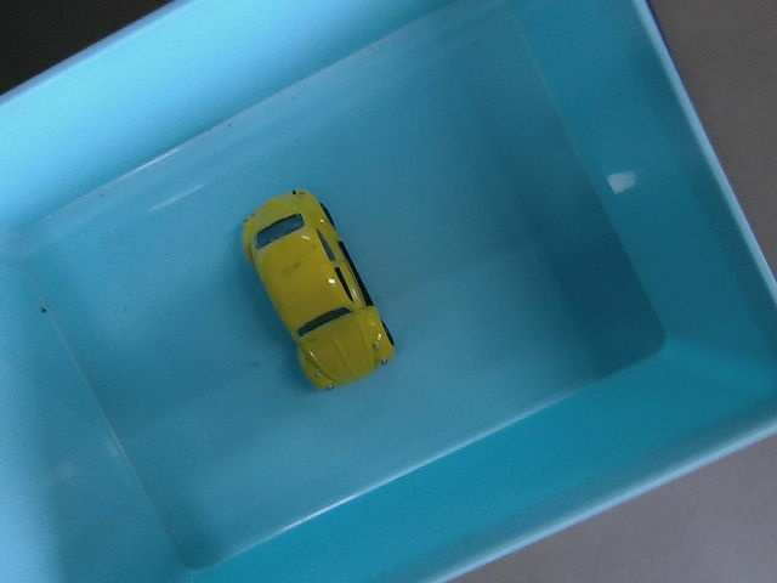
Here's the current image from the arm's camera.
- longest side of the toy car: 10.5 centimeters
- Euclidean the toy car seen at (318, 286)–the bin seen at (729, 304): 18.0 centimeters
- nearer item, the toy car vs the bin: The bin
